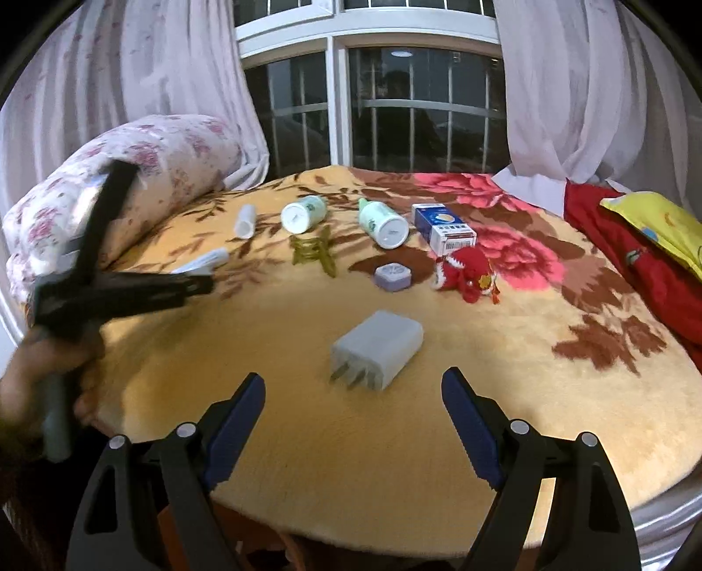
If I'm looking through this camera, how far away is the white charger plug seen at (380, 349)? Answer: Approx. 15 centimetres
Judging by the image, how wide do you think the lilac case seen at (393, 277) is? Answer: Approx. 4 centimetres
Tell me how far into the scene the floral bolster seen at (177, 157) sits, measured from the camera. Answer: Approx. 44 centimetres
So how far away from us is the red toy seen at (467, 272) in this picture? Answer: Approx. 24 centimetres
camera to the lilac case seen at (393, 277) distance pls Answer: Approx. 27 centimetres
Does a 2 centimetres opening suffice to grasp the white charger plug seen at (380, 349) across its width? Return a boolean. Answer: False
